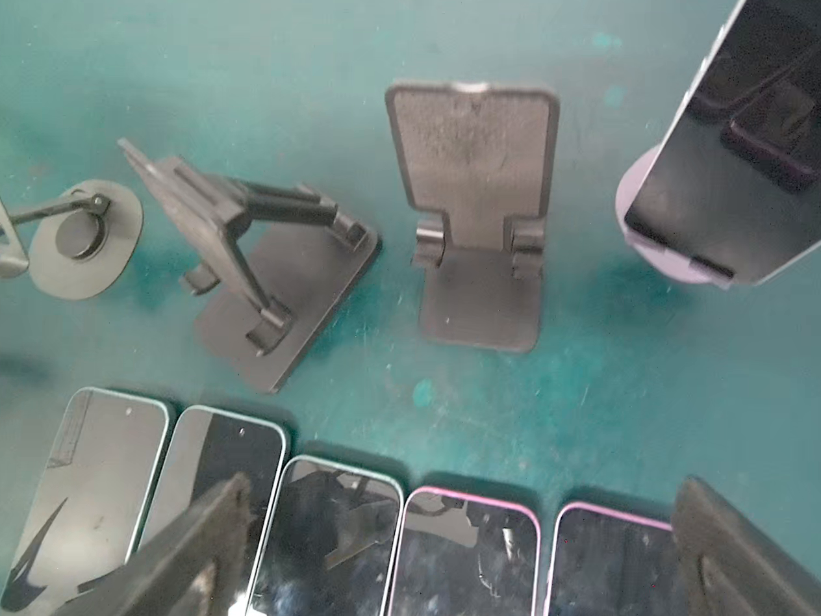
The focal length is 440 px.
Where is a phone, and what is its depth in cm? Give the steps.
Location: (465, 572)
Edge pixels: (395, 571), (535, 583)
Apparent size = √((535 − 395)² + (583 − 571)²) = 141 px
Actual size ≈ 7.1 cm
Distance from the camera = focal length × actual size ÷ apparent size = 440 × 7.1 ÷ 141 = 22.2 cm
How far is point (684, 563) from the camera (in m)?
0.09
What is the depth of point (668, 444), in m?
0.23
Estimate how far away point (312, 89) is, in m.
0.33
